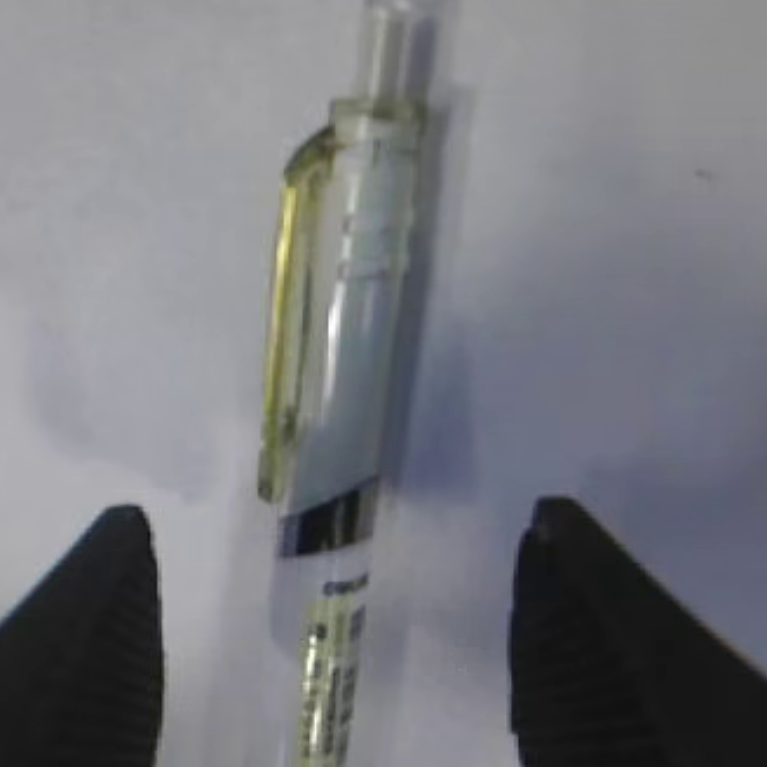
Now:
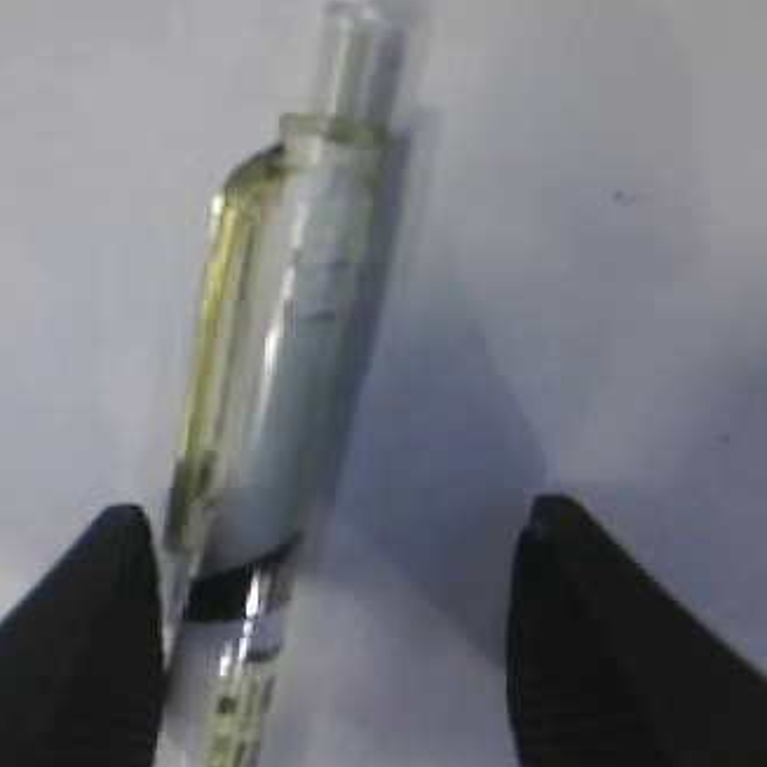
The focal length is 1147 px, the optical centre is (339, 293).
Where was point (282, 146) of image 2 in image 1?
[332, 127]
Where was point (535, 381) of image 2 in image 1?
[578, 323]
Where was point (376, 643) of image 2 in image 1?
[451, 573]
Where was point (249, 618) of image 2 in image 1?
[334, 553]
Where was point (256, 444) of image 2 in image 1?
[330, 396]
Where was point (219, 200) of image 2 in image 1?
[283, 183]
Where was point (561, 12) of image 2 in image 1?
out of view
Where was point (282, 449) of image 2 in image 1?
[353, 399]
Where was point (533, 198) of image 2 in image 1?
[563, 157]
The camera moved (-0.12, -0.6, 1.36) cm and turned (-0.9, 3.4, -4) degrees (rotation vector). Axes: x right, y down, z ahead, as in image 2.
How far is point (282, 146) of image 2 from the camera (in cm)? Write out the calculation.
In image 1: (332, 127)
Lens distortion: small
Without the rotation = (332, 127) rotated by (0.9, -3.4, 4) degrees = (276, 106)
Parallax in y = 106 - 146 = -40 px
Pixels from centre = 106 - 293 = -187 px
Depth = (focal length * move down - pixels from centre * move ahead) / parallax = (1147 * (-0.6) - (-187) * 1.36) / (-40) = (-688.2 - (-254.32)) / (-40) = -433.88 / (-40) = 10.8 cm
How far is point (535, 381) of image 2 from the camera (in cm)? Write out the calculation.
In image 1: (578, 323)
Lens distortion: small
Without the rotation = (578, 323) rotated by (0.9, -3.4, 4) degrees = (506, 319)
Parallax in y = 319 - 381 = -62 px
Pixels from centre = 319 - 293 = 26 px
Depth = (focal length * move down - pixels from centre * move ahead) / parallax = (1147 * (-0.6) - 26 * 1.36) / (-62) = (-688.2 - 35.36) / (-62) = -723.56 / (-62) = 11.7 cm
